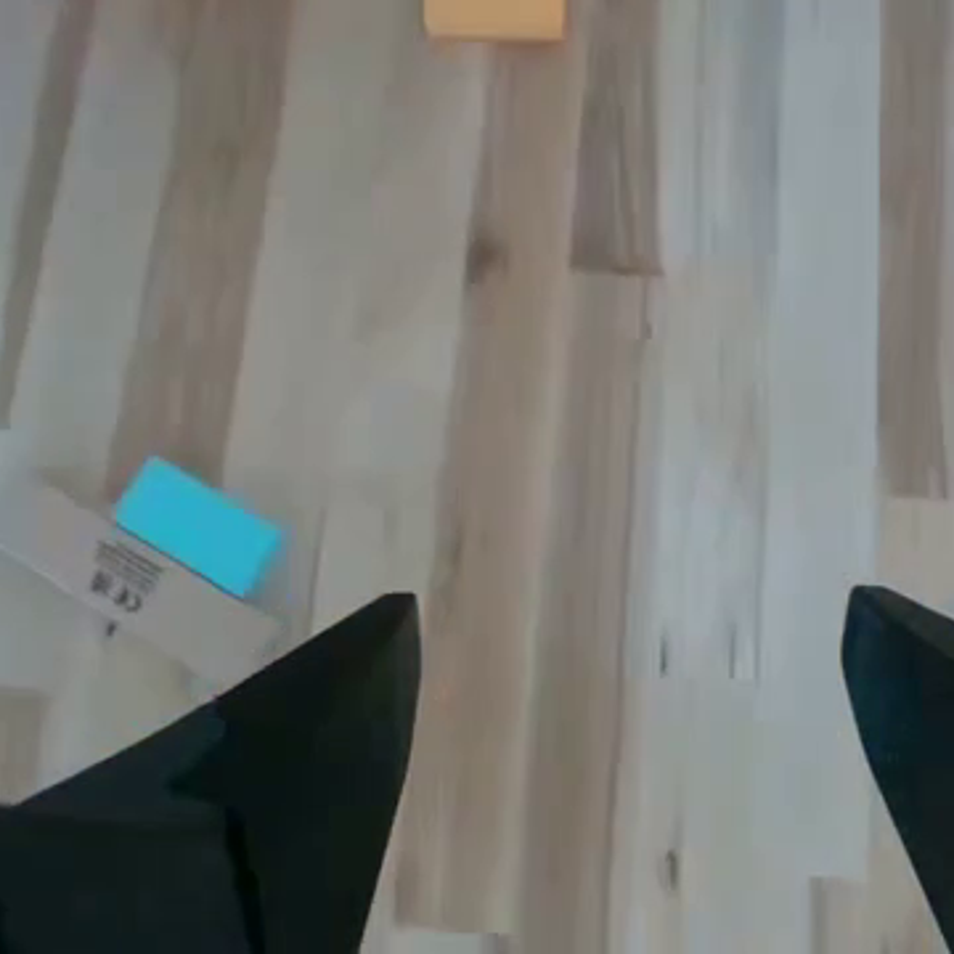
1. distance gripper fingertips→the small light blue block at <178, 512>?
10.6 in
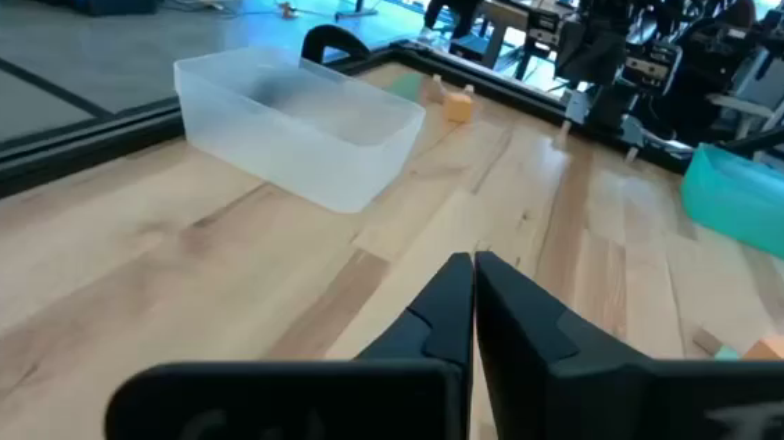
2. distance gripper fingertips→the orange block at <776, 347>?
11.7 in
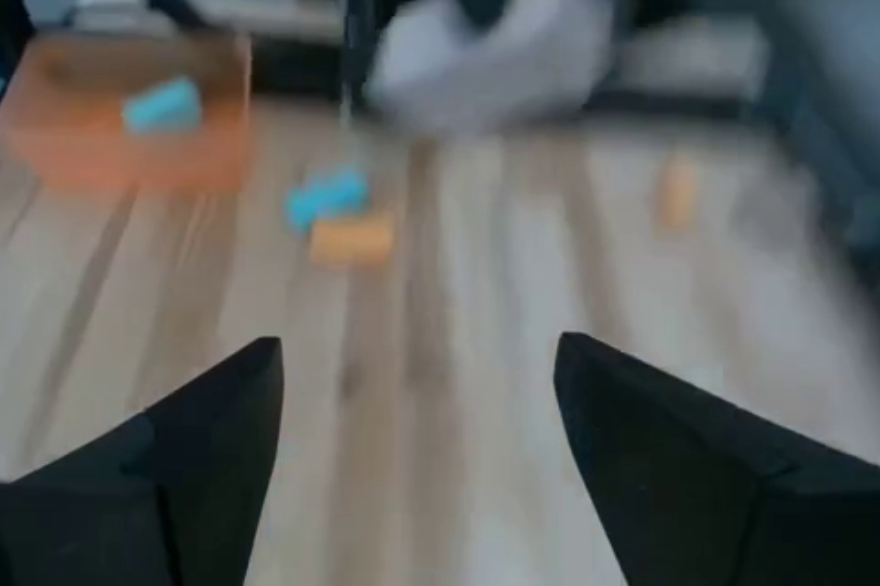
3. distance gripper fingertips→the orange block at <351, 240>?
14.0 in
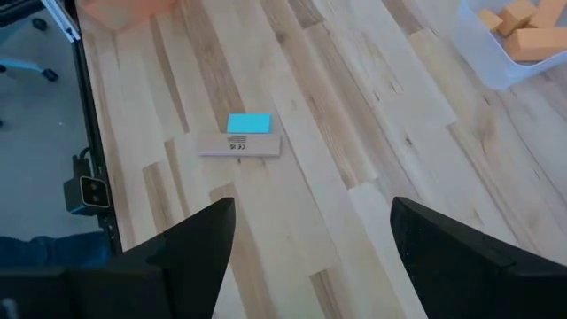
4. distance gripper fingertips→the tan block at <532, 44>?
16.9 in
